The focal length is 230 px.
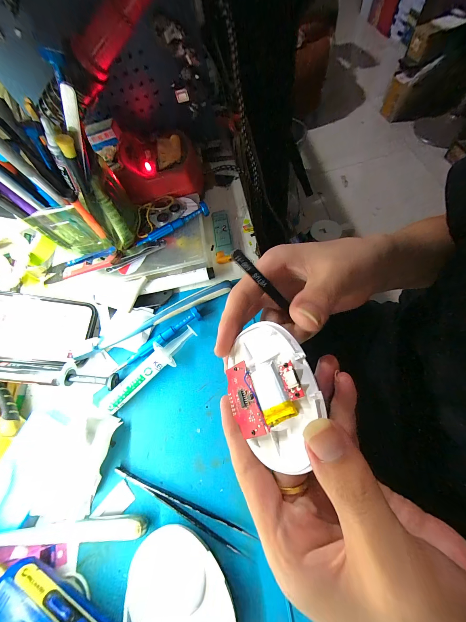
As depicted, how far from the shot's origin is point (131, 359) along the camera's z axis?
24.3 cm

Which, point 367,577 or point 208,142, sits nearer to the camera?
point 367,577

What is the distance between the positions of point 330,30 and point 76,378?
2.535 m

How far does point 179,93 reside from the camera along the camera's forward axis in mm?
275

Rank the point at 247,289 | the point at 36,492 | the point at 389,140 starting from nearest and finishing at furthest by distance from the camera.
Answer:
the point at 247,289, the point at 36,492, the point at 389,140

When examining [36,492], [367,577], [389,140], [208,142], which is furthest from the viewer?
[389,140]

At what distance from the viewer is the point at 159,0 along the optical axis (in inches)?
7.95

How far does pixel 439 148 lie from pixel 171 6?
200.3 centimetres

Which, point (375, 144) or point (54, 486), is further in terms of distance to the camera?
point (375, 144)

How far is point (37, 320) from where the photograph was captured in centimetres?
25.5

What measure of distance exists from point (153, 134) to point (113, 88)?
0.055 metres

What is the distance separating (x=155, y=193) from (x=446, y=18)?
2100 mm

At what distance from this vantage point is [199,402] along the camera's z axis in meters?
0.224

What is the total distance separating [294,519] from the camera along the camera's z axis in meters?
0.121

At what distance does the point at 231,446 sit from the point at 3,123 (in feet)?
0.904

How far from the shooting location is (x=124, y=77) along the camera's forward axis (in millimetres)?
259

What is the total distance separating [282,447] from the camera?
12.7 cm

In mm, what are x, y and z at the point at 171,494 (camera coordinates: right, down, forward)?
(-52, 154, 193)

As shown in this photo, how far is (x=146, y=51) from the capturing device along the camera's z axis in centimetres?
24.2

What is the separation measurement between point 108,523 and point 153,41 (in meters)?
0.450

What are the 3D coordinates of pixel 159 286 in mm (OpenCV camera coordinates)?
(-86, -28, 268)

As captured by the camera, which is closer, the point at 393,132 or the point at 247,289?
the point at 247,289

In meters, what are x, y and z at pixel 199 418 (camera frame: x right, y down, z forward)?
(-0.032, 0.102, 0.217)
